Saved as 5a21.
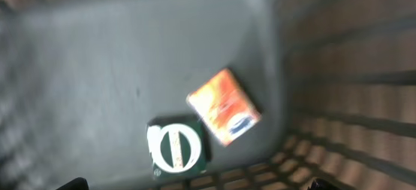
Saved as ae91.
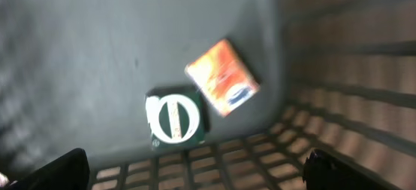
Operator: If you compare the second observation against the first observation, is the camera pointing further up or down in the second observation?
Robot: down
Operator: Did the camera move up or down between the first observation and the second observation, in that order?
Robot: down
